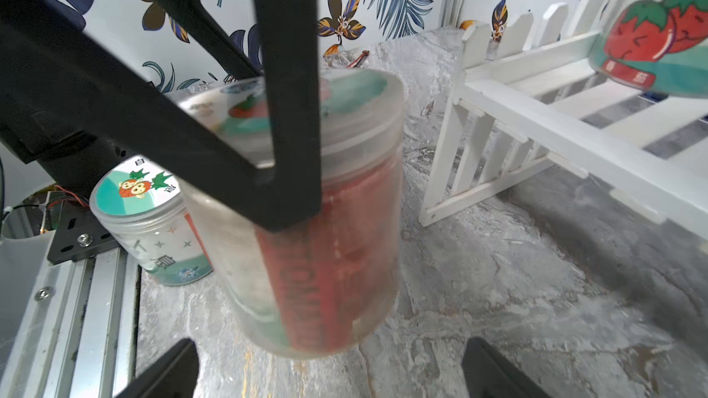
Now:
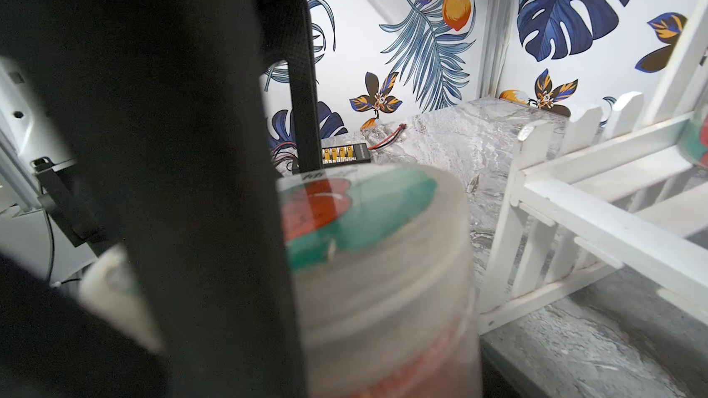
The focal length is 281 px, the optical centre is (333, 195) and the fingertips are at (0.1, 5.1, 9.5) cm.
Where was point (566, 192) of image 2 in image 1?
[498, 88]
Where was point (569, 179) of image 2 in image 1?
[503, 80]
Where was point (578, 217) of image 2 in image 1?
[503, 106]
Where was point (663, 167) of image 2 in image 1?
[575, 73]
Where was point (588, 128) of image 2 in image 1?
[521, 35]
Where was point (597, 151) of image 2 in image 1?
[527, 56]
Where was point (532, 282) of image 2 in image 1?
[467, 183]
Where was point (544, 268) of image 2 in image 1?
[478, 172]
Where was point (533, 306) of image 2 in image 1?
[467, 203]
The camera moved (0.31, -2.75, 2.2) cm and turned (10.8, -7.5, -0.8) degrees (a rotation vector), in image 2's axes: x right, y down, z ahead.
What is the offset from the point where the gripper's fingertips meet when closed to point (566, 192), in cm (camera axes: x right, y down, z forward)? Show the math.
Same point in image 1: (498, 88)
Lens distortion: small, but non-square pixels can throw off triangulation
Depth by eye ≈ 14.8 cm
Right of the camera = (x - centre x) * depth / focal length = (566 - 333) * 14.8 / 281 = 12.3 cm
Down from the camera = (y - centre y) * depth / focal length = (192 - 195) * 14.8 / 281 = -0.2 cm
From the fingertips = (right, down, depth) - fingertips = (12.3, -0.2, 14.8) - (0.1, 5.1, 9.5) = (12.2, -5.3, 5.3) cm
Between the fingers? no
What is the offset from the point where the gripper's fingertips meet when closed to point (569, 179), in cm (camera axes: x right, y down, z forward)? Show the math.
Same point in image 1: (503, 80)
Lens distortion: small, but non-square pixels can throw off triangulation
Depth by eye ≈ 17.1 cm
Right of the camera = (x - centre x) * depth / focal length = (569 - 333) * 17.1 / 281 = 14.4 cm
Down from the camera = (y - centre y) * depth / focal length = (179 - 195) * 17.1 / 281 = -1.0 cm
From the fingertips = (right, down, depth) - fingertips = (14.4, -1.0, 17.1) - (0.1, 5.1, 9.5) = (14.3, -6.1, 7.6) cm
Between the fingers? no
